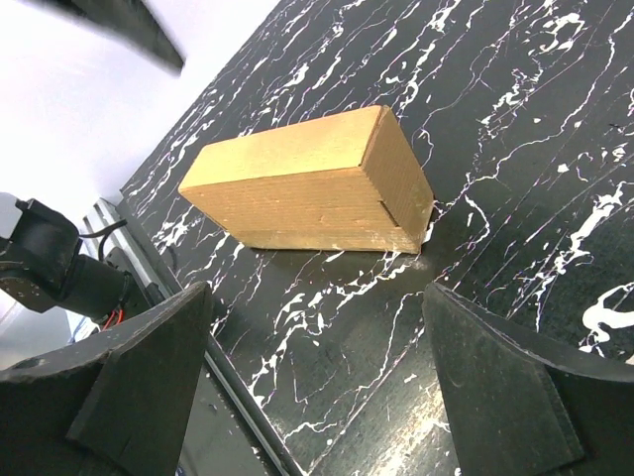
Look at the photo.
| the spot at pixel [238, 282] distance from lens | 372 millimeters. |
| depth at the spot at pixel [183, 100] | 717 millimeters. |
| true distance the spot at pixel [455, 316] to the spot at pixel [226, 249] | 324 millimeters. |
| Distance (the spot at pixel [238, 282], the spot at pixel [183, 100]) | 491 millimeters. |
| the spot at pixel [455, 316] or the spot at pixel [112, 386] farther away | The spot at pixel [455, 316]. |
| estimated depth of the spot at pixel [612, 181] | 227 millimeters. |
